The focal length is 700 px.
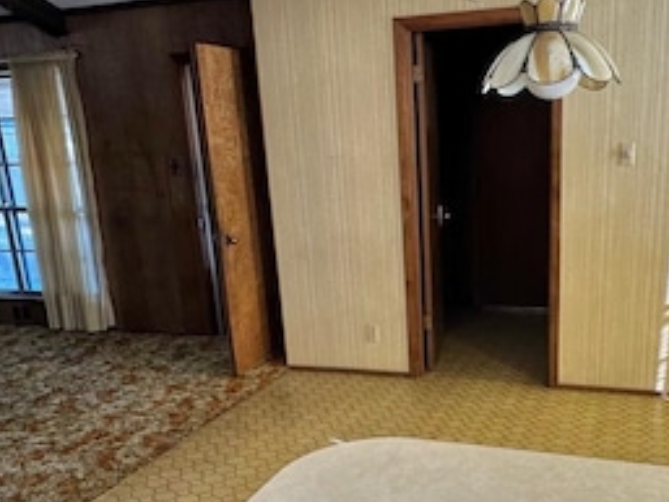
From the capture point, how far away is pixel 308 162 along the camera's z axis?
421 cm

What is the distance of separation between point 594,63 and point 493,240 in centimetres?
393

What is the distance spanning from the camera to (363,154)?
160 inches

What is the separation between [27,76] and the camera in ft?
18.2

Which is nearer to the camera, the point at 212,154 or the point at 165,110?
the point at 212,154

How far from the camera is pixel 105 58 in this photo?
5.42 meters

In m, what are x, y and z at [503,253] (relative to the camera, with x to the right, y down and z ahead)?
(1.45, 0.04, 5.74)

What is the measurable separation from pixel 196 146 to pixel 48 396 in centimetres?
196

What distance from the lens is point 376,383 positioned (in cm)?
415

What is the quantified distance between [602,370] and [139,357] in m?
3.13

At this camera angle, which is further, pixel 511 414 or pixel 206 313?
pixel 206 313

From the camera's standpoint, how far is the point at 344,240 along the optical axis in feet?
13.8

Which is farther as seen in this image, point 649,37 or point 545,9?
point 649,37

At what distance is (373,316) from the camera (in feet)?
13.9

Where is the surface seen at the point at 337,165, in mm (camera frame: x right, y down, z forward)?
(49, -473, 4132)

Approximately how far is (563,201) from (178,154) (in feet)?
9.49

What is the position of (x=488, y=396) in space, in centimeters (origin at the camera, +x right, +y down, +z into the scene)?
(88, 83, 379)

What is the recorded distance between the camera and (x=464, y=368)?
4.31 metres

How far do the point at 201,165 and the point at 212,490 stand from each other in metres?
2.80

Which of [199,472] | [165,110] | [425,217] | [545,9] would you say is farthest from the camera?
[165,110]

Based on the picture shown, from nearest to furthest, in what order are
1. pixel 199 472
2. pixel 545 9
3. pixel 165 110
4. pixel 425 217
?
pixel 545 9, pixel 199 472, pixel 425 217, pixel 165 110

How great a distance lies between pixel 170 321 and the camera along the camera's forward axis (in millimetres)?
5600

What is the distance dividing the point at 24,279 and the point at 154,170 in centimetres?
170
